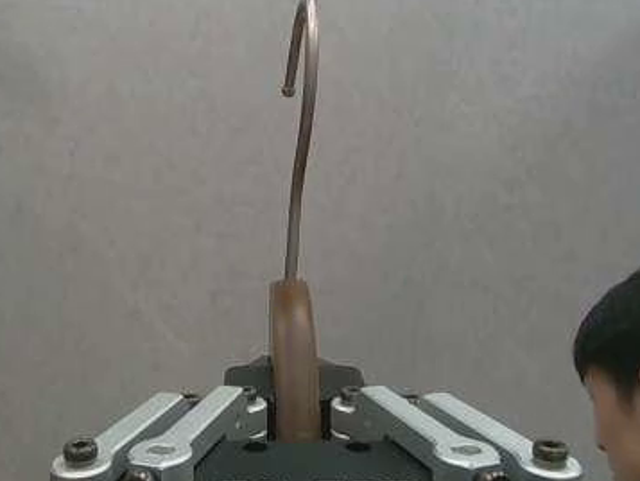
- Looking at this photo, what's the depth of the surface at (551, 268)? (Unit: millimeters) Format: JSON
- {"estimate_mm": 1635}
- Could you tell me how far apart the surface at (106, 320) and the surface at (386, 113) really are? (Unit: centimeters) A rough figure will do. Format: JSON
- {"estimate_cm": 77}
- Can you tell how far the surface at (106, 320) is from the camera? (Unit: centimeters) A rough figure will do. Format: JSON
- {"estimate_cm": 148}
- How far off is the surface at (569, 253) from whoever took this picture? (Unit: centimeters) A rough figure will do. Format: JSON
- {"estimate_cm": 164}
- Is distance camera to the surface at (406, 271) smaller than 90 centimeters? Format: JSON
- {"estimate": false}
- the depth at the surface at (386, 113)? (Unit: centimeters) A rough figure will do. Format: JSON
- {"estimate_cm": 160}
